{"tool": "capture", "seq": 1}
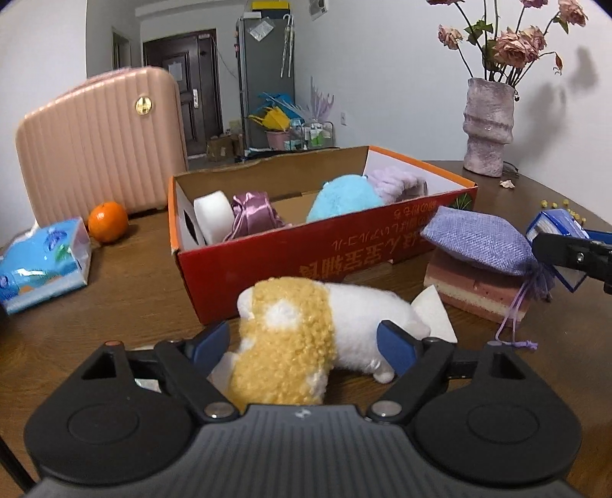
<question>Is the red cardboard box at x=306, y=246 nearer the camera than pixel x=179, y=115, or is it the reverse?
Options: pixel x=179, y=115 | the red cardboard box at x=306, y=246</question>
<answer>the red cardboard box at x=306, y=246</answer>
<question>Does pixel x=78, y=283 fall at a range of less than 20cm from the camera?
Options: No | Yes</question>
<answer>No</answer>
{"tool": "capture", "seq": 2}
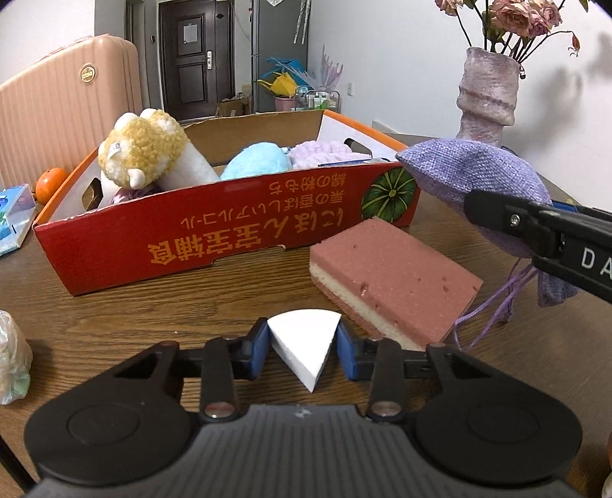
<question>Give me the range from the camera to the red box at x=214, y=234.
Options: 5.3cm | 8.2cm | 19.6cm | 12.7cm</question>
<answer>19.6cm</answer>
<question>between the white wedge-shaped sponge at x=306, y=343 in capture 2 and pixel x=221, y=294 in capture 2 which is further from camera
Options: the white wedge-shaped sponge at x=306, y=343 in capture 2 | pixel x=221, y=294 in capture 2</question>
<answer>pixel x=221, y=294 in capture 2</answer>
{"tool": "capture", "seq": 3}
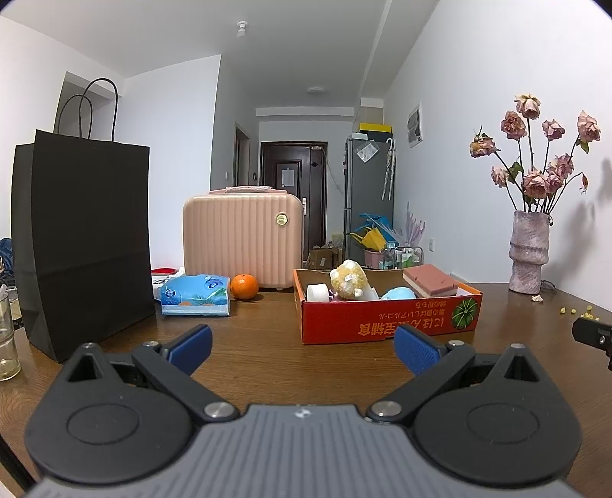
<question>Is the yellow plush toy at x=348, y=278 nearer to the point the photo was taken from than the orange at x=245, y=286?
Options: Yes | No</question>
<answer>Yes</answer>
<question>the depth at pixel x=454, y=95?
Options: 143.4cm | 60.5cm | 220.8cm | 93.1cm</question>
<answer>143.4cm</answer>
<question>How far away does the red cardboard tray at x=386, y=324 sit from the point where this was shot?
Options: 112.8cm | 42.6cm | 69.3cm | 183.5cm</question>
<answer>42.6cm</answer>
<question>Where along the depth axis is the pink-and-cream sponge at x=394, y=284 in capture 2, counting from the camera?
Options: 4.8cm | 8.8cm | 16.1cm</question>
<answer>16.1cm</answer>
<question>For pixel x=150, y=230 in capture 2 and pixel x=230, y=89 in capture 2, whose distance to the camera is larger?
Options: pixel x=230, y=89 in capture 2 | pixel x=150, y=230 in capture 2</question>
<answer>pixel x=230, y=89 in capture 2</answer>
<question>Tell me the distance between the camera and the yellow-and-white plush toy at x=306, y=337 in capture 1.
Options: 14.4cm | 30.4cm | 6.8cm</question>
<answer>14.4cm</answer>
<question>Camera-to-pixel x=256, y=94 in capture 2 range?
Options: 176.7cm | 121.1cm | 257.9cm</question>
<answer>257.9cm</answer>
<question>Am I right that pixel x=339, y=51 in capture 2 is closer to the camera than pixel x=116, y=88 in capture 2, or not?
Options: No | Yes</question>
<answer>No</answer>
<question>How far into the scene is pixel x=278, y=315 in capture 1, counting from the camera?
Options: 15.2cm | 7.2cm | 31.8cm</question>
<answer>15.2cm</answer>
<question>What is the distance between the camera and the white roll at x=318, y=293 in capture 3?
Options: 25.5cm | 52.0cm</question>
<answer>52.0cm</answer>
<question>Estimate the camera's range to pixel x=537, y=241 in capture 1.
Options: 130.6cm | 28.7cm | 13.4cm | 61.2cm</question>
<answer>13.4cm</answer>
